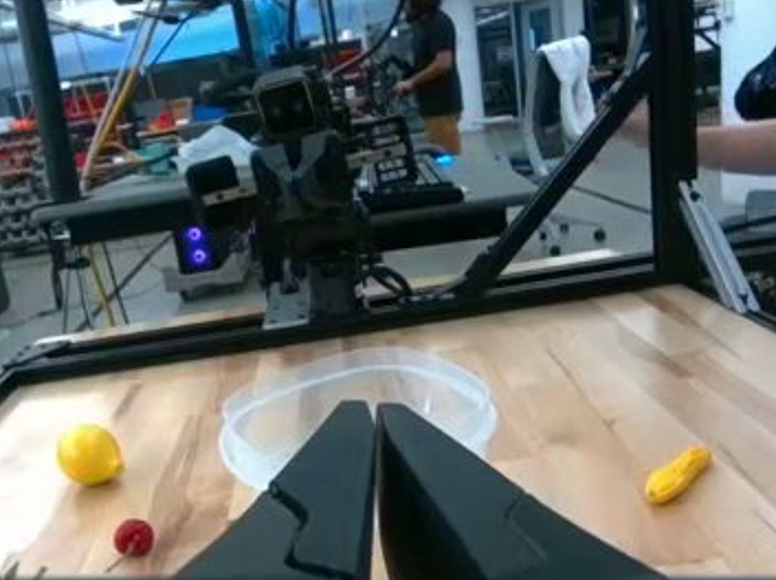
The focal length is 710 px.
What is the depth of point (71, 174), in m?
1.15
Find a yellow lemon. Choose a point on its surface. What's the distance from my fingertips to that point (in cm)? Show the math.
Where the fingertips would meet: at (373, 432), depth ≈ 11.0 cm
Yellow lemon: at (89, 451), depth ≈ 51.0 cm
Ahead = object depth − fingertip depth = 51.0 − 11.0 = 40.0 cm
Right of the fingertips ≈ -16.7 cm
Down from the fingertips ≈ 8.4 cm
Distance = √(ahead² + right² + down²) = √(40.0² + (-16.7)² + 8.4²) = 44.2 cm
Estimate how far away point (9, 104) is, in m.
4.79
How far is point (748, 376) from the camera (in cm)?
48.1
